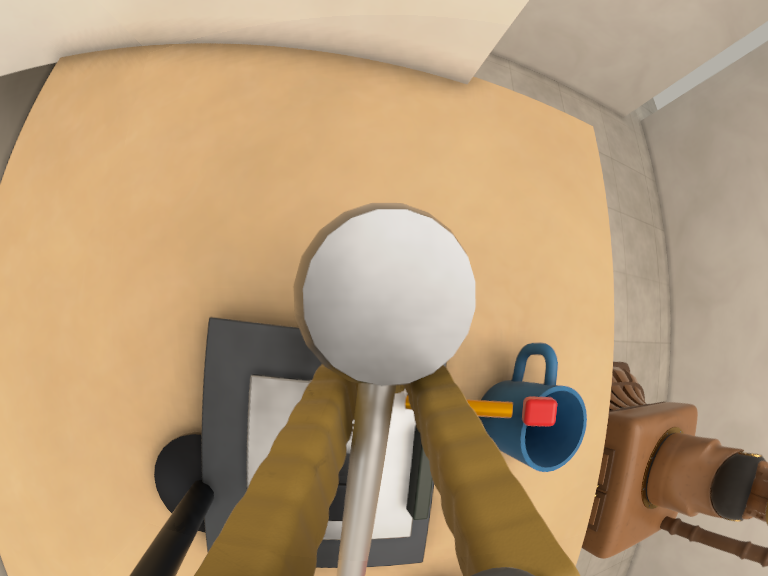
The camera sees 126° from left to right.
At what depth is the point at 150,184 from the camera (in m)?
0.272

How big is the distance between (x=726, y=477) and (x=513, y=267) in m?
0.663

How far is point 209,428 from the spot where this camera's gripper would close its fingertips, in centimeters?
15.4

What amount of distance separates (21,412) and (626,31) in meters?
2.308

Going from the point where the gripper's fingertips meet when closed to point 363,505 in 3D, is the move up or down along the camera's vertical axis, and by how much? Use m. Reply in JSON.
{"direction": "down", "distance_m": 0.057}

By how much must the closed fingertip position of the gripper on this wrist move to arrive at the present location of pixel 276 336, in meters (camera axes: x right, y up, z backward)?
(-0.082, 0.004, -0.030)

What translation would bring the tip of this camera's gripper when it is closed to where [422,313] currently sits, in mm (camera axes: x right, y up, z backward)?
(17, 32, 98)

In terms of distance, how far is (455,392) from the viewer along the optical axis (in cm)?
12.7

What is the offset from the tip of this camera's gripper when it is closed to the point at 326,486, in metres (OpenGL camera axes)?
(-0.018, -0.026, 0.127)

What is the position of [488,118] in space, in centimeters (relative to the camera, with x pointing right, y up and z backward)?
(12.5, 20.3, -37.1)

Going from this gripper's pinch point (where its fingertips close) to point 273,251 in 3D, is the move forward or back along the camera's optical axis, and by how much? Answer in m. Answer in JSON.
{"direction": "forward", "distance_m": 0.063}

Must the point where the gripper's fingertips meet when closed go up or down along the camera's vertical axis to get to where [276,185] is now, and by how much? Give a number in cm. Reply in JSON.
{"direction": "up", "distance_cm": 13.6}

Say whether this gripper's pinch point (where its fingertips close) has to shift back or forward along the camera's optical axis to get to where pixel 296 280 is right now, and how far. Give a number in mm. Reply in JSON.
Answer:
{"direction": "back", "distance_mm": 101}

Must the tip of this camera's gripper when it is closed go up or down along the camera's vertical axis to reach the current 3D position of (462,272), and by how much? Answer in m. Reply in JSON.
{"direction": "up", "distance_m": 0.047}

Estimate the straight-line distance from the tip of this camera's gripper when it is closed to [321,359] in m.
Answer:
0.102

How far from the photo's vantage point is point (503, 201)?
0.357 metres

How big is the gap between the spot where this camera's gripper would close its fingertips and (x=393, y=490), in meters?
0.128

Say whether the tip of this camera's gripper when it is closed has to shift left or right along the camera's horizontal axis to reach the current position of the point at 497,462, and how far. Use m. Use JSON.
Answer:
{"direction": "right", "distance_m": 0.033}

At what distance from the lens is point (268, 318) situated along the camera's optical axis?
0.934ft

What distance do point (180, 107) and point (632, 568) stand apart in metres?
2.870
